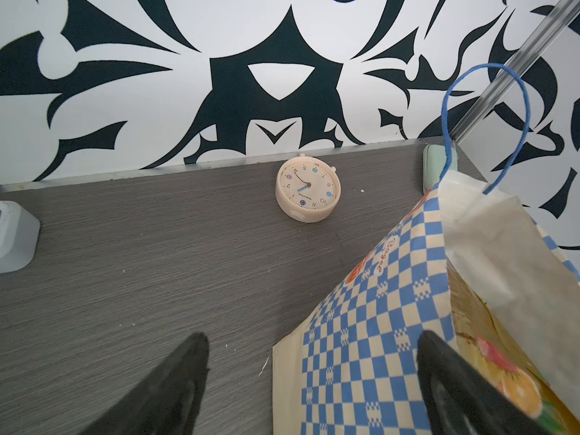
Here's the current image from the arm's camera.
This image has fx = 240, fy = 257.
Input: From where this photo was taken, how far away is pixel x=309, y=421?
A) 238 millimetres
B) 505 millimetres
C) 112 millimetres
Output: A) 238 millimetres
Input: How much farther than pixel x=314, y=340 is pixel x=315, y=131 from the camera?
A) 471 millimetres
B) 810 millimetres
C) 159 millimetres
D) 274 millimetres
Output: D) 274 millimetres
Input: How much distance lies between pixel x=339, y=199 and pixel x=314, y=340, point to point?
A) 74 millimetres
B) 147 millimetres
C) 291 millimetres
Output: C) 291 millimetres
Input: Need depth of pixel x=174, y=57 from the camera.
A) 234 millimetres
B) 348 millimetres
Output: B) 348 millimetres
Input: Estimate, in the real 3D scene, the distance from pixel x=315, y=131 to pixel x=174, y=57.
A) 1050 millimetres
B) 552 millimetres
C) 290 millimetres
Output: C) 290 millimetres
Input: Measure pixel x=491, y=212 to pixel x=309, y=421, straight line.
A) 157 millimetres
B) 439 millimetres
C) 263 millimetres
Output: C) 263 millimetres
Input: Are the camera and pixel x=339, y=199 less than 1200 millimetres apart?
A) No
B) Yes
Output: B) Yes
